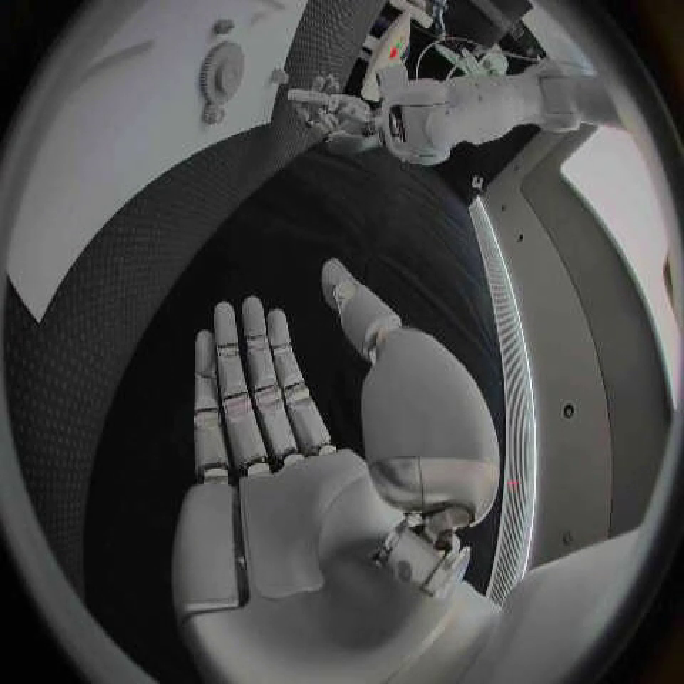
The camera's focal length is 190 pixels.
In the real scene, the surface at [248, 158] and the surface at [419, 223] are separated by 1.31 meters, point to point.
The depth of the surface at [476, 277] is 1.37 meters.
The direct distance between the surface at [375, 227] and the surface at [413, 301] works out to 0.39 meters.
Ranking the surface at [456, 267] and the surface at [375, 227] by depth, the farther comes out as the surface at [456, 267].
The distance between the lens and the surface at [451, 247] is 1.32 meters.
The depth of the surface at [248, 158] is 0.25 meters.
